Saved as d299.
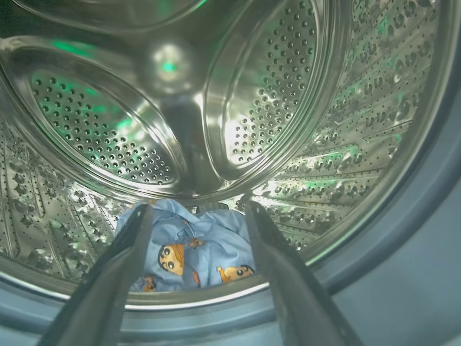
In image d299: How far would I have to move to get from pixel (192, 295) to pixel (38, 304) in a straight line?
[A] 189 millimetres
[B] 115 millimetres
[B] 115 millimetres
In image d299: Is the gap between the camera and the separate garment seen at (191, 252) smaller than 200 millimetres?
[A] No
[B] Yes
[A] No
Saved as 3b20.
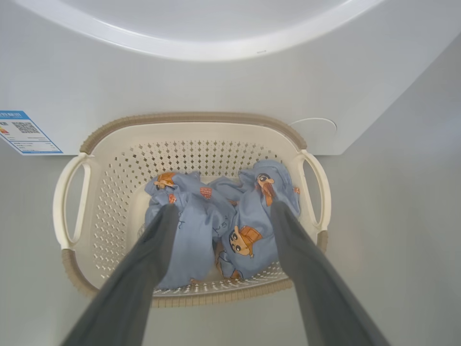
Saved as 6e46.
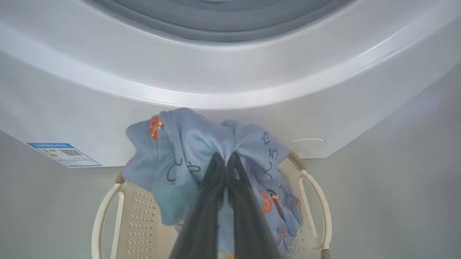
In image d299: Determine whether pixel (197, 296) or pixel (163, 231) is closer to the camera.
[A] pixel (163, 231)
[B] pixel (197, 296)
[B] pixel (197, 296)
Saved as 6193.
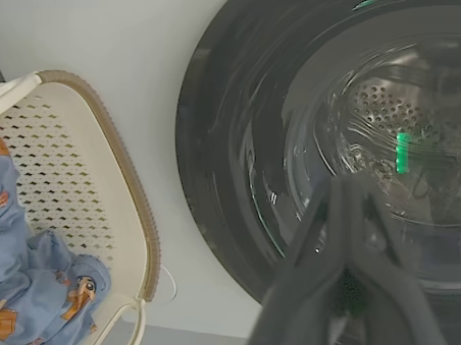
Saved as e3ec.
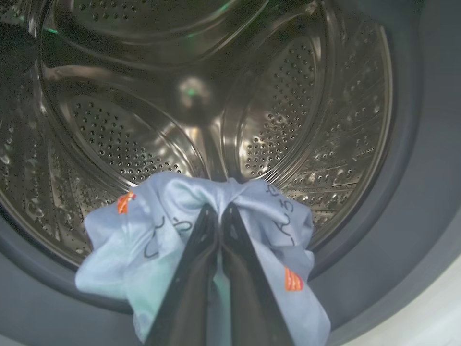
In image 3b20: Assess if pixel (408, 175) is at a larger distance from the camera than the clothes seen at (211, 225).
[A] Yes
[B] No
[A] Yes
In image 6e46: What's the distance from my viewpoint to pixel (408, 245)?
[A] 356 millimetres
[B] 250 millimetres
[A] 356 millimetres
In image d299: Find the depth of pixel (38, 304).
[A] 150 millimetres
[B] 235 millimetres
[A] 150 millimetres
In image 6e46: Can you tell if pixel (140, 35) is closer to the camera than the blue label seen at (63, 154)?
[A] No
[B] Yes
[B] Yes
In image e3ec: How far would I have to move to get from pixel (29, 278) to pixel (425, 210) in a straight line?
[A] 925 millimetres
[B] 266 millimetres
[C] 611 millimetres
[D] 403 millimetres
[B] 266 millimetres
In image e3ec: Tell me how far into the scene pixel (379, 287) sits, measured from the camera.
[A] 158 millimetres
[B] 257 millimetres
[A] 158 millimetres
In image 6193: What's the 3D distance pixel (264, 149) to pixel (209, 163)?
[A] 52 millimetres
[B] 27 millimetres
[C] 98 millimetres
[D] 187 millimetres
[A] 52 millimetres
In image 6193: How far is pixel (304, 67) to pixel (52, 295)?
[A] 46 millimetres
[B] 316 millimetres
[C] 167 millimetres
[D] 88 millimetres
[B] 316 millimetres
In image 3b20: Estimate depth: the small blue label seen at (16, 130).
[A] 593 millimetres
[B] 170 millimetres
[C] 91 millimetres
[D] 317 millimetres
[D] 317 millimetres
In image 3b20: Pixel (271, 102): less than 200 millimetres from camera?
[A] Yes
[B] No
[B] No
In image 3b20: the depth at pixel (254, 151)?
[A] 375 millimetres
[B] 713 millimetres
[A] 375 millimetres
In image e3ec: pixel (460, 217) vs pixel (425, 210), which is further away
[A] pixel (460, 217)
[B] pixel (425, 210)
[B] pixel (425, 210)
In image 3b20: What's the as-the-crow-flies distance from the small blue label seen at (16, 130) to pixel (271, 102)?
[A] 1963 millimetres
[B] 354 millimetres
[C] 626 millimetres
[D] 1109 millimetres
[B] 354 millimetres
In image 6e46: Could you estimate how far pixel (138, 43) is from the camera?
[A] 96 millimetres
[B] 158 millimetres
[B] 158 millimetres
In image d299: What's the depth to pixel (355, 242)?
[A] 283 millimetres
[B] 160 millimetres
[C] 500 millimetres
[B] 160 millimetres
